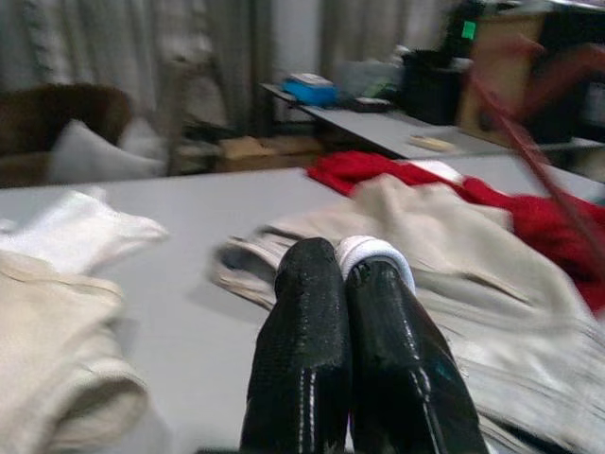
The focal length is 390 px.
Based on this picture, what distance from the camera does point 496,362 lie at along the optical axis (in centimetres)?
32.2

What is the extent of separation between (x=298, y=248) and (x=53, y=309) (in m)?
0.343

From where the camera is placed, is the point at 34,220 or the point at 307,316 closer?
the point at 307,316

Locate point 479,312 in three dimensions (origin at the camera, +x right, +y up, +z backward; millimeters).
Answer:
(168, -82, -361)

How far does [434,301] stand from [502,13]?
0.957 meters

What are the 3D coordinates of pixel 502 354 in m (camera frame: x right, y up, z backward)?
(0.171, -0.110, -0.326)

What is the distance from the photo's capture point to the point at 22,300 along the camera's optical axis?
349 mm

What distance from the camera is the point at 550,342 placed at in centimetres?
31.6

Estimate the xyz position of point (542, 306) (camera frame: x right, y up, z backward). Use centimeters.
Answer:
(21.7, -7.4, -34.4)

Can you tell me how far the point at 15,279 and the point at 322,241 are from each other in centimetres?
40.4

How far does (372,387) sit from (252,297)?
37.9 cm

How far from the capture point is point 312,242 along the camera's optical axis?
0.303 feet

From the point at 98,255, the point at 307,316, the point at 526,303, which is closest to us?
the point at 307,316

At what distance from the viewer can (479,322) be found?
0.356 m

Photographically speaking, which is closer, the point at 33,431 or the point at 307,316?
the point at 307,316

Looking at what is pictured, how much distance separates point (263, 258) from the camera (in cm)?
42.3

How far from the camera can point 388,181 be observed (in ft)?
1.684

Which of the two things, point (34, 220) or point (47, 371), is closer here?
point (47, 371)

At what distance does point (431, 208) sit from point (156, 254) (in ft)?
1.167

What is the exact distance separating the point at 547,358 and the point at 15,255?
52.3 centimetres

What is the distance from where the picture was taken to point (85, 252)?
0.483 meters

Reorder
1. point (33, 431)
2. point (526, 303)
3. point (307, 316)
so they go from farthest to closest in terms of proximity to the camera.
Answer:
point (526, 303), point (33, 431), point (307, 316)

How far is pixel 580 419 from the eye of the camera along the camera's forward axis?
26.9cm
